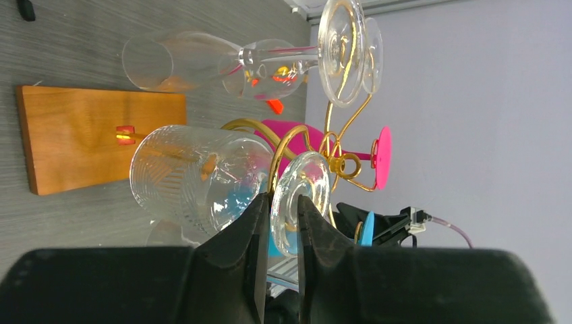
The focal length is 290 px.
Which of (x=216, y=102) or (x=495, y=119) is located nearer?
(x=216, y=102)

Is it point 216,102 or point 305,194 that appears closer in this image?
point 305,194

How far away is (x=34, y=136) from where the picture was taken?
31.1 cm

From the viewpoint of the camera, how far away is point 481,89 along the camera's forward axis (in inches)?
27.61

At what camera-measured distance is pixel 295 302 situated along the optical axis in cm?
62.9

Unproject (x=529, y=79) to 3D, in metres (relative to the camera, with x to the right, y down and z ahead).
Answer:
(0.553, -0.189, 0.653)

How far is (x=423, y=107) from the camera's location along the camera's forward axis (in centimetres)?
76.8

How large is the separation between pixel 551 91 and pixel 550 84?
0.055ft

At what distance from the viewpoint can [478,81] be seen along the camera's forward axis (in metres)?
0.70

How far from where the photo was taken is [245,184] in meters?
0.17

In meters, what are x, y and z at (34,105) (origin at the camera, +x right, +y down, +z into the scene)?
(-0.270, -0.062, 0.310)

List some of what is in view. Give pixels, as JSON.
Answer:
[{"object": "clear ribbed wine glass", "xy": [195, 179]}]

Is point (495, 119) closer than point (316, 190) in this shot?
No

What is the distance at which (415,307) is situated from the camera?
30mm

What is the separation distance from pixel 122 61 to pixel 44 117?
0.420ft

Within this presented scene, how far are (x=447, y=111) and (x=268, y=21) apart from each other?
503 millimetres

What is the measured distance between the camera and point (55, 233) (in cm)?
35.1

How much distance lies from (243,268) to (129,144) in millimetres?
402
